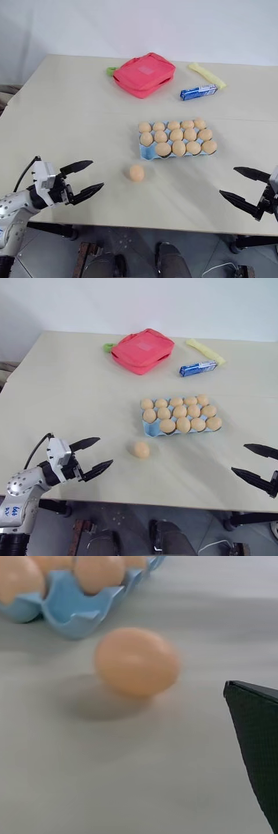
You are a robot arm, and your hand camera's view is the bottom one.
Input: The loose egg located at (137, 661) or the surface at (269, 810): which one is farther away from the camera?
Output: The loose egg located at (137, 661)
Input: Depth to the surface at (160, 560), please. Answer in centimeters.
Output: About 39.1 cm
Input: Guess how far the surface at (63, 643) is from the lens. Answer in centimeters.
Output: About 24.9 cm
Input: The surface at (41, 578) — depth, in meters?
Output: About 0.249 m
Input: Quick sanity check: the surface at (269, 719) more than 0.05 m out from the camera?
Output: Yes
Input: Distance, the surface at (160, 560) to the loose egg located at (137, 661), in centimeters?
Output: About 24.0 cm
